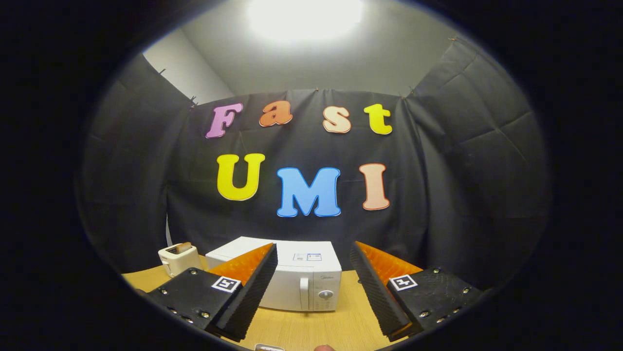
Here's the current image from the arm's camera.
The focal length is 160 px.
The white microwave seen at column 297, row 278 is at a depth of 32.9 cm.
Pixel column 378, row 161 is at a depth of 87.0 cm.
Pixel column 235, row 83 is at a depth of 207.1 cm.
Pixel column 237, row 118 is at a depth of 96.7 cm.
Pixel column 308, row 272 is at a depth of 33.3 cm.
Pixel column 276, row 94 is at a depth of 101.8 cm.
